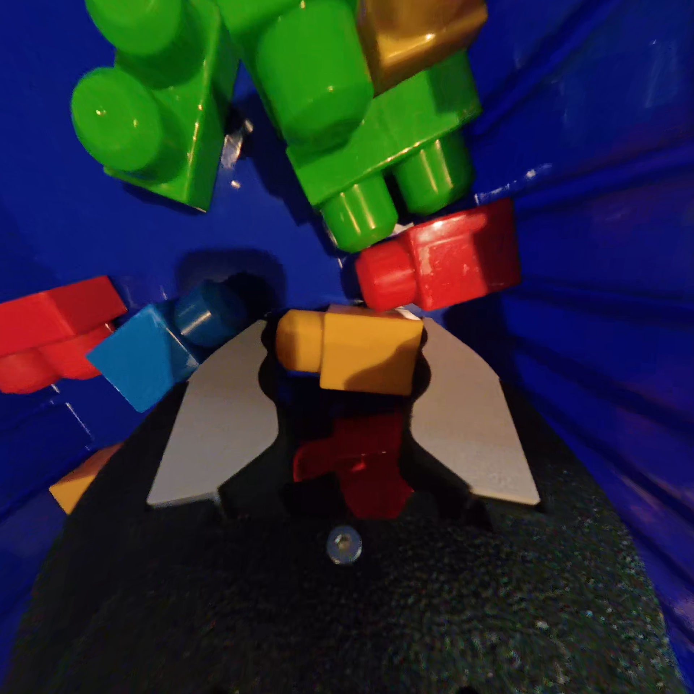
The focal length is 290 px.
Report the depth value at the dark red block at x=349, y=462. 131 mm.
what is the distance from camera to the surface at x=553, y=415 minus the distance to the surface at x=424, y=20 59 mm.
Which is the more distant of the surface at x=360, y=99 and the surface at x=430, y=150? The surface at x=430, y=150.
